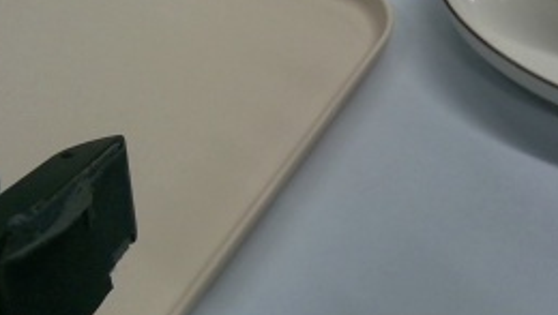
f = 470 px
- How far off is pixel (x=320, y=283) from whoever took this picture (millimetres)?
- 167 millimetres
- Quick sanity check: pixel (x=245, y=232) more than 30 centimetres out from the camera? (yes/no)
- no
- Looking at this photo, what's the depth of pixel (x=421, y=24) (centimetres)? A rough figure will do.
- 23 centimetres
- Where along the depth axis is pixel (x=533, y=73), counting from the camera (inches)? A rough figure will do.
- 7 inches
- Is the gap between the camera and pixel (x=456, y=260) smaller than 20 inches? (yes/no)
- yes
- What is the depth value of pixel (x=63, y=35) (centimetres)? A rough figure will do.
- 25 centimetres
